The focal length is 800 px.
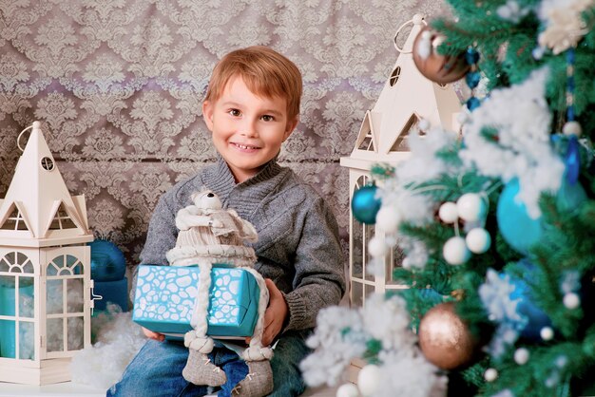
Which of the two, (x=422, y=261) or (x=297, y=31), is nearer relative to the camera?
(x=422, y=261)

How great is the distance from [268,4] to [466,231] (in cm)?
134

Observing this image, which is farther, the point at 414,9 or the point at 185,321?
the point at 414,9

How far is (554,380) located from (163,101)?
61.8 inches

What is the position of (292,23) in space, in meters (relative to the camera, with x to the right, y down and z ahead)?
(-0.01, -0.50, 2.28)

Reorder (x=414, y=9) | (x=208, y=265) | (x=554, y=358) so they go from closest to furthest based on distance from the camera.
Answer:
(x=554, y=358) < (x=208, y=265) < (x=414, y=9)

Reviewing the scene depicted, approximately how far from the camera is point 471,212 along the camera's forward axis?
1051 mm

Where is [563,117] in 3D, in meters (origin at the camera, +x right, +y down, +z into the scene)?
(0.36, -0.11, 1.09)

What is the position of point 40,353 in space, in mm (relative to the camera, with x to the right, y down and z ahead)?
(-599, 362, 1866)

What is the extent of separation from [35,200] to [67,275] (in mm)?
193

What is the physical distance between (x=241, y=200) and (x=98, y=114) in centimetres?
64

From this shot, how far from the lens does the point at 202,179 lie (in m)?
2.02

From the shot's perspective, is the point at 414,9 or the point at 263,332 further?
the point at 414,9

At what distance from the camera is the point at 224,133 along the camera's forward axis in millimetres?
1903

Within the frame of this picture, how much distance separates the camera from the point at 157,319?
155 cm

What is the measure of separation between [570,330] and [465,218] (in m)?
0.19

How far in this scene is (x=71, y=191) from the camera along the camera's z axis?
232cm

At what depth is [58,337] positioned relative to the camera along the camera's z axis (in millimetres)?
1911

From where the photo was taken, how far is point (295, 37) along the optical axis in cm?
228

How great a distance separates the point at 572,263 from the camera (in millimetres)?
988

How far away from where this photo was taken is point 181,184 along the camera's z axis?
2.02 meters

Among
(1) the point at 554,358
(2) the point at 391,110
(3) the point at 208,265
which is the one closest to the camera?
(1) the point at 554,358

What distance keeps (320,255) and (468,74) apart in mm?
763
